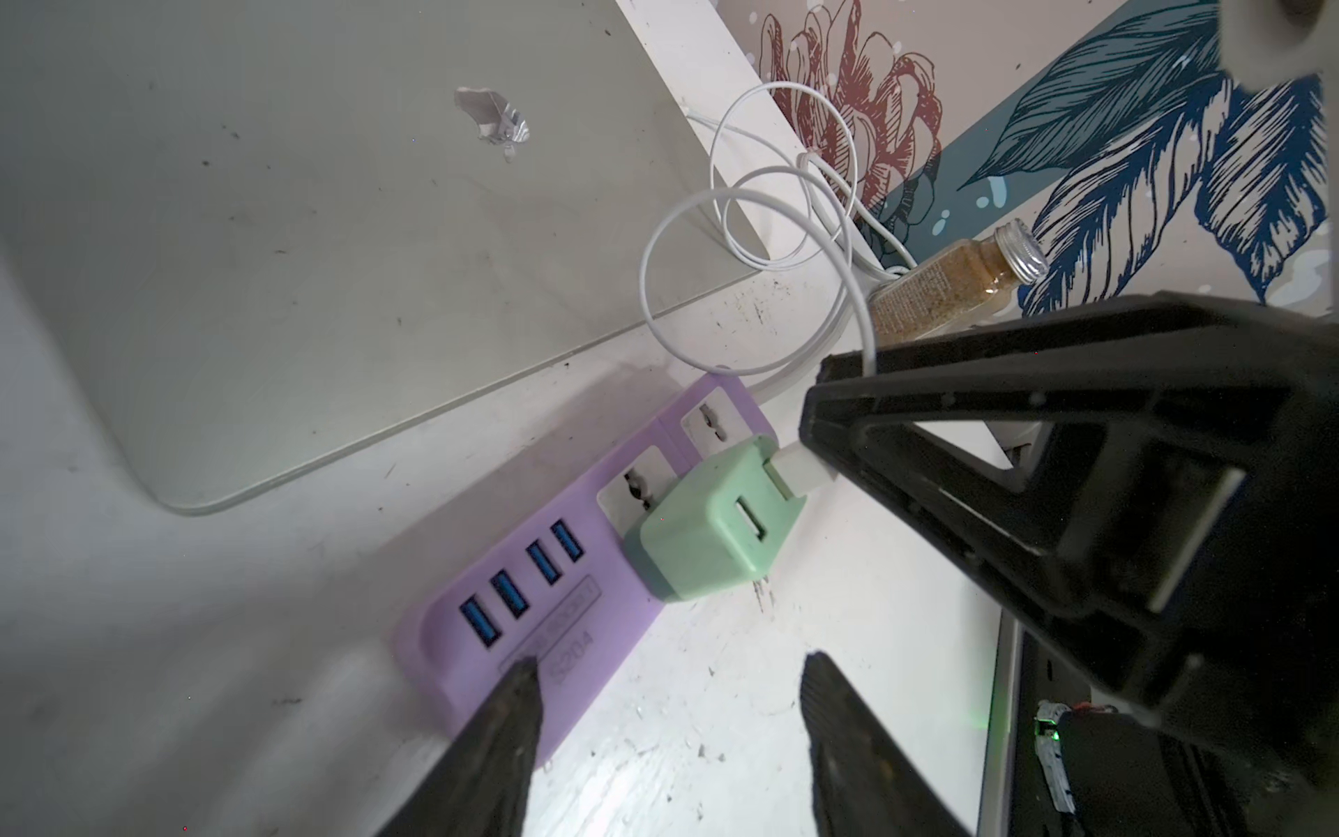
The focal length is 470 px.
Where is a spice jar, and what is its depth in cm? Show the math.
Pixel: (969, 277)
Endpoints: (942, 251), (966, 313)
Apparent size = √((966 - 942)² + (313 - 251)²) = 66 px
Actual size ≈ 4.6 cm
Depth = focal length × actual size / apparent size = 470 × 4.6 / 66 = 32.8 cm
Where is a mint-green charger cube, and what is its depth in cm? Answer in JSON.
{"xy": [708, 538], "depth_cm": 12.4}
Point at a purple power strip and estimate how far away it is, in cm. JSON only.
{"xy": [588, 614], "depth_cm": 13.7}
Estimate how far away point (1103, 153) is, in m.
0.40
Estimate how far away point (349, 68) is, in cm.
17.7
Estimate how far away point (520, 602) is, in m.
0.13
